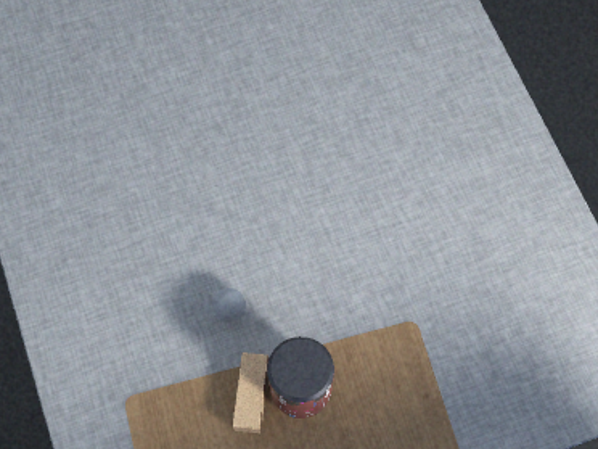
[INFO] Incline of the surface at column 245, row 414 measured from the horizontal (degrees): 0°
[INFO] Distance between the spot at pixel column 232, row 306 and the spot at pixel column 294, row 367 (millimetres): 140mm
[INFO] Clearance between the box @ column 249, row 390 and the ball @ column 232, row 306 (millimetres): 45mm
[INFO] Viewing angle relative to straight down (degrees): 23°
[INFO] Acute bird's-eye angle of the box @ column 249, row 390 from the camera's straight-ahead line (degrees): 7°
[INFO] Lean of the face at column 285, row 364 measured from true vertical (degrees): 90°
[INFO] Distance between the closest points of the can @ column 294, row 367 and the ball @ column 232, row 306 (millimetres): 77mm
